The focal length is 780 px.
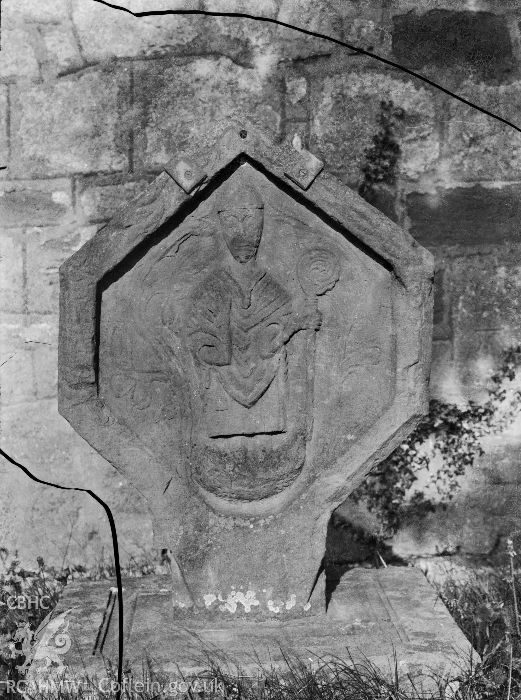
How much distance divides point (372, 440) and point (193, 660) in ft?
3.02

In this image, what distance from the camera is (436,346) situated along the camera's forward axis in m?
3.77

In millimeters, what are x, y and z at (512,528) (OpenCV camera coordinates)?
(1224, 868, 3770)

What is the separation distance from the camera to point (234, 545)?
8.74 ft

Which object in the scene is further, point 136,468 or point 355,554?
point 355,554

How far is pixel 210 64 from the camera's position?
368cm

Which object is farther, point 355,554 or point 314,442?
point 355,554

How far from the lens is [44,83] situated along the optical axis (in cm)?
373

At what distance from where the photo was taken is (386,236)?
8.35 ft

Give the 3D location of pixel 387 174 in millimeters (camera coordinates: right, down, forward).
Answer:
(611, -840, 3723)

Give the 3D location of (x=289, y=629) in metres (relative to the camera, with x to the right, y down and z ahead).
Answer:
(0.10, 0.94, 2.63)

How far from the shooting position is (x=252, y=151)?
250 centimetres

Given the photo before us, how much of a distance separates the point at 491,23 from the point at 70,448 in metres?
2.88

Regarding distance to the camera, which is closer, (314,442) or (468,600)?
(314,442)

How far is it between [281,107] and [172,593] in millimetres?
2256

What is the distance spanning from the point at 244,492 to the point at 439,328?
5.11 feet

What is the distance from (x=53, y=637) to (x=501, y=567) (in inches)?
85.1

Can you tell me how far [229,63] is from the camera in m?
3.69

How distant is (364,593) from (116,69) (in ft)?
8.61

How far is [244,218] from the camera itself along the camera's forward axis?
256 cm

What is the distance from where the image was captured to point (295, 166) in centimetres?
249
